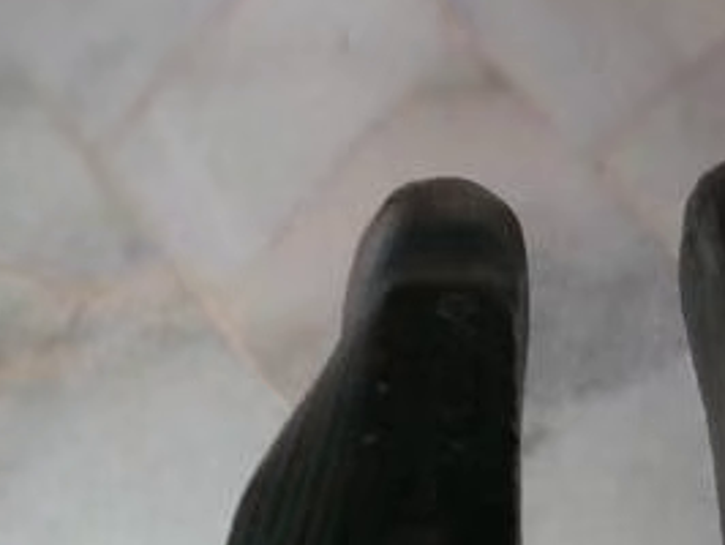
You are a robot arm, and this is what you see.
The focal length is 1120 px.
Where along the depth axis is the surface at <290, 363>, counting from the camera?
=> approx. 0.749 metres
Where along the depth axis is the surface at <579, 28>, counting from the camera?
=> approx. 0.723 metres
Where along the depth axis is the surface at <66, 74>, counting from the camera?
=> approx. 0.839 metres
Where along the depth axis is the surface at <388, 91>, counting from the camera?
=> approx. 0.755 metres
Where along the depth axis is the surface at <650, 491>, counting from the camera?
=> approx. 0.666 metres
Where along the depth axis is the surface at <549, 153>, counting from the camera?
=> approx. 0.713 metres
